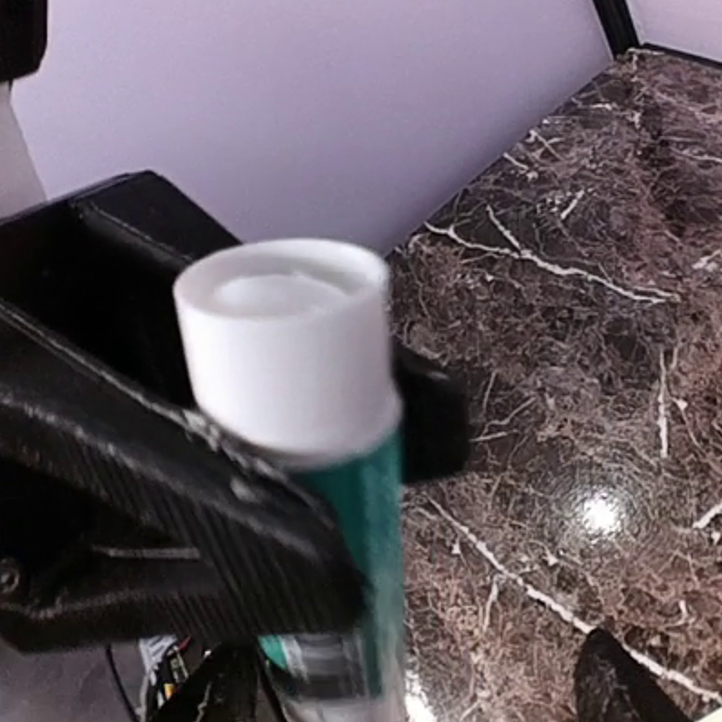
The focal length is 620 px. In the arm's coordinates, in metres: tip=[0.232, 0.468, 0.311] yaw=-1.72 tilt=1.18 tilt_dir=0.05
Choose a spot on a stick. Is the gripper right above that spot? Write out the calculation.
Stick: pixel (327, 490)
Spot straight below the gripper: (417, 661)
Gap right in the picture: about 0.013 m, after correcting for the viewing angle (in raw pixels, the point is left of the landing spot)
Gap up in the picture: about 0.009 m
Picture right, in the arm's axes = (cos(yaw), sin(yaw)) = (cos(-1.72), sin(-1.72)) = (-0.149, -0.989)
Picture up, in the arm's axes = (-sin(yaw), cos(yaw)) = (0.989, -0.149)
Move = gap right * picture right + gap up * picture up = 0.013 * (-0.149, -0.989) + 0.009 * (0.989, -0.149) = (0.007, -0.014) m
New position = tip + move = (0.232, 0.468) + (0.007, -0.014) = (0.239, 0.454) m
Distance to move = sqrt(0.007^2 + (-0.014)^2) = 0.016 m
Lined up (within 0.02 m)? 0.016 < 0.02, so yes
